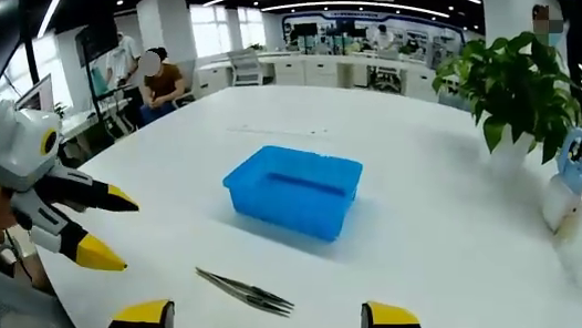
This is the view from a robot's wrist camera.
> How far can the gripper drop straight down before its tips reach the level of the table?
4 in
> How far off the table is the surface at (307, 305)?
0 in
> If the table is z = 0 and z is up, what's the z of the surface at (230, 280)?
0 in
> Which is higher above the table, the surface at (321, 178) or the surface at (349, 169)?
the surface at (349, 169)
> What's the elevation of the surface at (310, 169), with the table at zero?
1 in
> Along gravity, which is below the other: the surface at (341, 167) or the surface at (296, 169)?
the surface at (296, 169)
